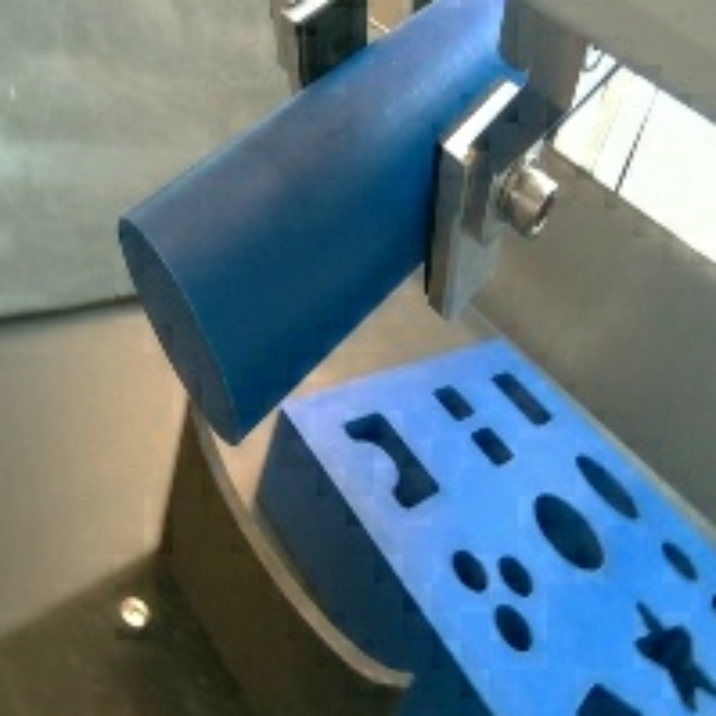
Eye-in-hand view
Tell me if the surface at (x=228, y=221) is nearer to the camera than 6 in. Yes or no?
Yes

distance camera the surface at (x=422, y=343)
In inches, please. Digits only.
20

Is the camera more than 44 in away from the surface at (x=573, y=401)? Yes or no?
No

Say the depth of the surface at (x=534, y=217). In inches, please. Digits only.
4

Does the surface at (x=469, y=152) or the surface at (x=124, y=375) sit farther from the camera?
surface at (x=124, y=375)

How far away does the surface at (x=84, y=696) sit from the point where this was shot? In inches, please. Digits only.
8

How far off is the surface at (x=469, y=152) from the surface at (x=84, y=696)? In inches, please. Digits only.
8

